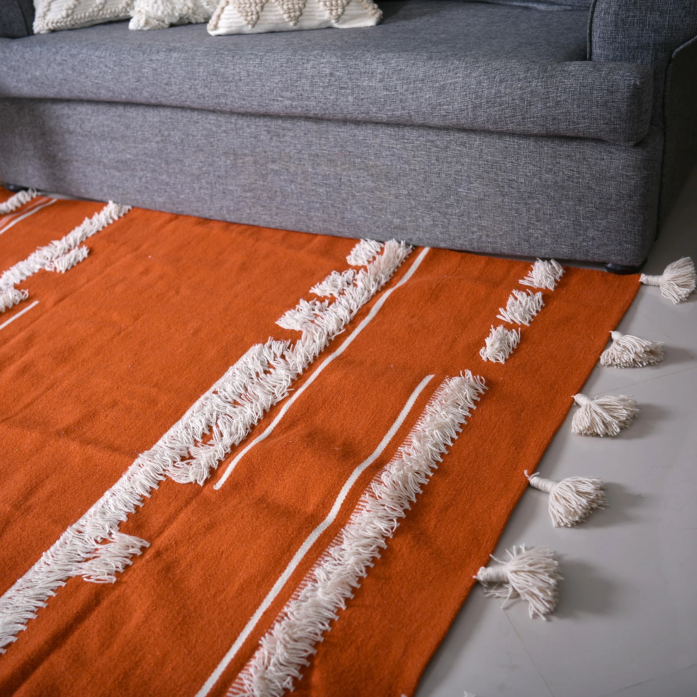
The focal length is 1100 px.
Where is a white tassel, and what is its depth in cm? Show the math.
Position in the image: (524, 579)
Endpoints: (477, 572), (556, 583)
Apparent size = √((556 − 477)² + (583 − 572)²) = 80 px
Real size ≈ 10.0 cm
Depth = focal length × real size ÷ apparent size = 1100 × 10.0 ÷ 80 = 137.5 cm
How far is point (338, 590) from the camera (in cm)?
139.7
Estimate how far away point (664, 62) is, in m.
1.681
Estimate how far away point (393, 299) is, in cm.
184.5
